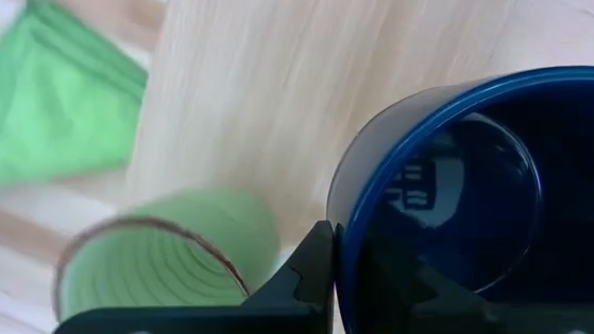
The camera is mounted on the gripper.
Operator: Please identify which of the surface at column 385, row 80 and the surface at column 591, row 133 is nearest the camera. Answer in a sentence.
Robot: The surface at column 385, row 80 and the surface at column 591, row 133 differ in depth, and the closer of them is the surface at column 591, row 133.
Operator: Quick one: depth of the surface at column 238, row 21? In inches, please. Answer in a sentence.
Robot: Along the camera's viewing axis, the surface at column 238, row 21 is 8.5 in out.
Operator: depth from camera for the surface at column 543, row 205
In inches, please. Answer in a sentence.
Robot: Seen from the camera, the surface at column 543, row 205 lies at a depth of 5.4 in.
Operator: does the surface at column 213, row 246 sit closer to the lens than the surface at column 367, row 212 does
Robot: No.
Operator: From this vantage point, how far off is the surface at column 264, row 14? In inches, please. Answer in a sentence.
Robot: In this image, the depth of the surface at column 264, row 14 is roughly 8.4 in.
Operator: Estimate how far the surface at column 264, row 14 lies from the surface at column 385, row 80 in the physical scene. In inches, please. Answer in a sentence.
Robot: The Euclidean distance from the surface at column 385, row 80 to the surface at column 264, row 14 measures 3.3 in.
